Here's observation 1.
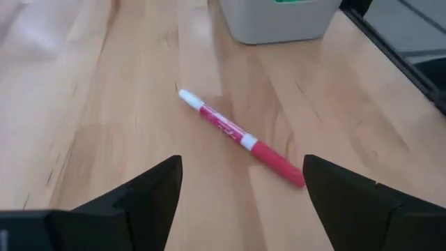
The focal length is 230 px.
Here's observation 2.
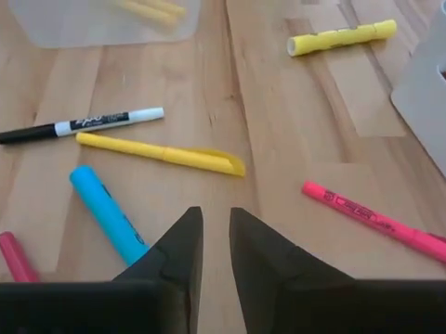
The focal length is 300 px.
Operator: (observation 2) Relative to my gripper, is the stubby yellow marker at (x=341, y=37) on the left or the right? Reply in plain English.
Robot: That's right.
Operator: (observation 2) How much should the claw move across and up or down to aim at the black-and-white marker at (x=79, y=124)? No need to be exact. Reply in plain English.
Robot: 10 cm left and 0 cm up, then it's aligned.
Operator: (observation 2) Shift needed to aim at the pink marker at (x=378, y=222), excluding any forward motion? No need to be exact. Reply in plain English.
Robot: Approximately 12 cm right and 5 cm down.
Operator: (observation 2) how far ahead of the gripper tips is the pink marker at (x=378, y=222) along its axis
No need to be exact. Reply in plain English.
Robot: 8 cm.
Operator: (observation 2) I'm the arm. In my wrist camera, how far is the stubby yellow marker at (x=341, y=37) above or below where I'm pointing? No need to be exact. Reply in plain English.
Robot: 7 cm up relative to the gripper axis.
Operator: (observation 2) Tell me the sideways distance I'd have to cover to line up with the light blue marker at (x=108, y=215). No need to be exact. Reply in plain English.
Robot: 6 cm left to line up with the light blue marker at (x=108, y=215).
